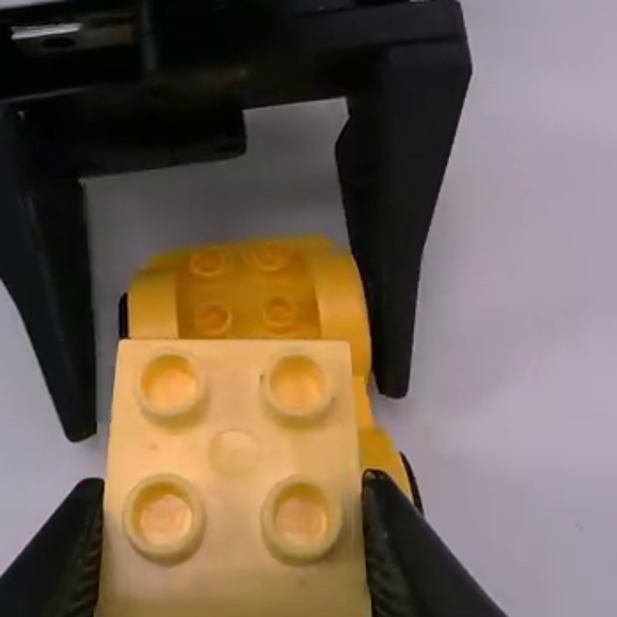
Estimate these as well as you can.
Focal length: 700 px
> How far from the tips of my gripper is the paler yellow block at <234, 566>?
1.4 centimetres
